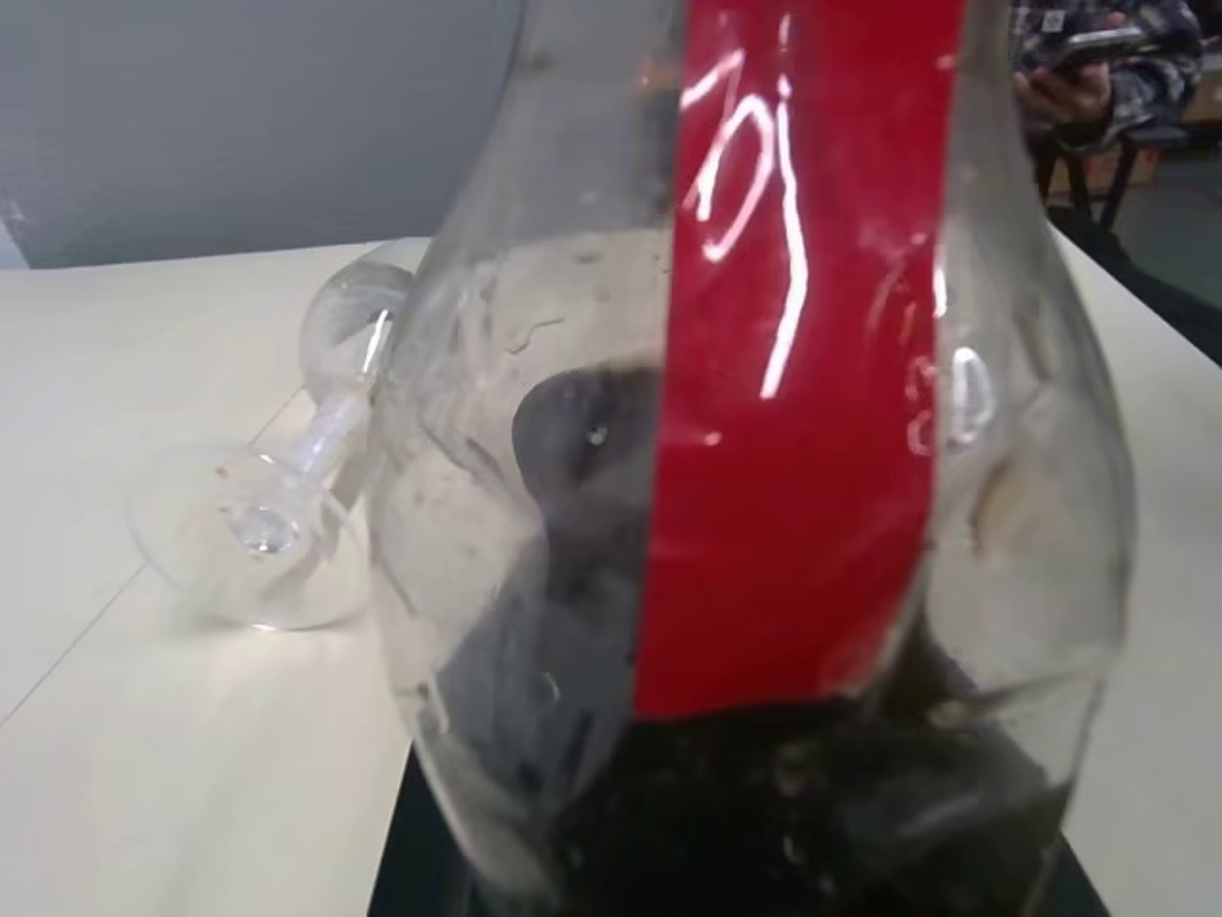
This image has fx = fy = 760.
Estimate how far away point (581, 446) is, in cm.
8.1
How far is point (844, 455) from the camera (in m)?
0.056
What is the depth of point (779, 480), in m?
0.057
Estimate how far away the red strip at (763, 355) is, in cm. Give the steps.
True size ≈ 2.0 cm
Endpoints: (668, 348), (931, 369)
Apparent size = √((931 − 668)² + (369 − 348)²) = 264 px
Depth = focal length × true size / apparent size = 760 × 2.0 / 264 = 5.8 cm
